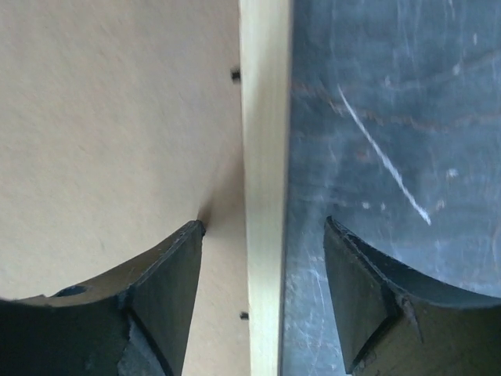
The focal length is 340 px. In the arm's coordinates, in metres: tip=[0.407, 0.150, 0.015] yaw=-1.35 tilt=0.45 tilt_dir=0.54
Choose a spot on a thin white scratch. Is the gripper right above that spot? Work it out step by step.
Thin white scratch: at (388, 164)
Where the gripper would land: (263, 223)
Error right in the picture ≈ 0.051 m
Error up in the picture ≈ 0.030 m
Picture right, in the arm's axes = (cos(yaw), sin(yaw)) = (cos(-1.35), sin(-1.35)) = (0.219, -0.976)
Picture up, in the arm's axes = (-sin(yaw), cos(yaw)) = (0.976, 0.219)
Move = error right × picture right + error up × picture up = 0.051 × (0.219, -0.976) + 0.030 × (0.976, 0.219) = (0.040, -0.043) m
New position = tip + move = (0.407, 0.150) + (0.040, -0.043) = (0.447, 0.107) m
Distance to move = √(0.040² + (-0.043)²) = 0.059 m
Lined up (within 0.02 m)? 0.059 ≥ 0.02, so no
